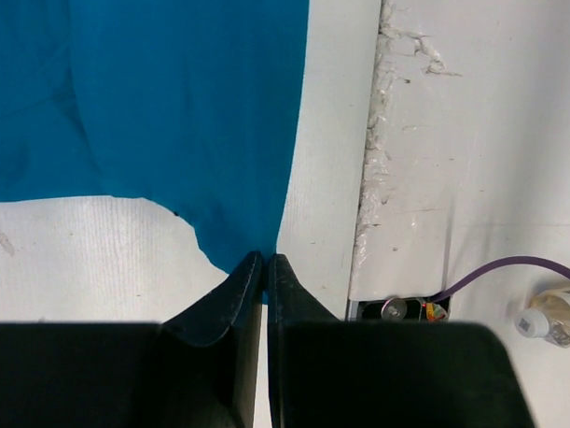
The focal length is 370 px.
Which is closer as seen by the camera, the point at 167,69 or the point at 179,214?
the point at 167,69

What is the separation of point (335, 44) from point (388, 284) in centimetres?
23.1

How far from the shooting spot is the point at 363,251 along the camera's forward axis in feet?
1.16

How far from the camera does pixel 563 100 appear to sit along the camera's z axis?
38.2 cm

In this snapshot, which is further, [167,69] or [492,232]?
[492,232]

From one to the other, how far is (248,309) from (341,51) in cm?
26.6

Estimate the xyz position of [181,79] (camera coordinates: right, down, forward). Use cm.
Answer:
(-7.5, -9.6, 26.2)

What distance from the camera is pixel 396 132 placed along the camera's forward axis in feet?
1.10

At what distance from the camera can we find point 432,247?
0.38m

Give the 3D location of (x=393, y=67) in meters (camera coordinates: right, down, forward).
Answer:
(0.094, -0.127, 0.320)

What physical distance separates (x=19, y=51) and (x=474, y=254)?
17.28 inches

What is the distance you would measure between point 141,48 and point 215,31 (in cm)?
5.3

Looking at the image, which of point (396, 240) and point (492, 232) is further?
point (492, 232)

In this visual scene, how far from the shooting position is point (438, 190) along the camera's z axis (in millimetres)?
362

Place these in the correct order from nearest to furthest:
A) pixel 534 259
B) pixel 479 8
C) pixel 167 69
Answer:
pixel 167 69
pixel 479 8
pixel 534 259

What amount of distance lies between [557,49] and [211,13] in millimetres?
344

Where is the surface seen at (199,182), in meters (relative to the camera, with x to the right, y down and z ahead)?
(-0.066, -0.024, 0.280)

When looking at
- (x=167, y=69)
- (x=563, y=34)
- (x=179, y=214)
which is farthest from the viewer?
(x=563, y=34)

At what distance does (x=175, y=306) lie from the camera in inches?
12.28

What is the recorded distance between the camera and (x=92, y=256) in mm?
284

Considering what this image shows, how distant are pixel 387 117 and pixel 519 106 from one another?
151 millimetres

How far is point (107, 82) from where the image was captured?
25.4 centimetres

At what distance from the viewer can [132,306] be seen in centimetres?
30.1
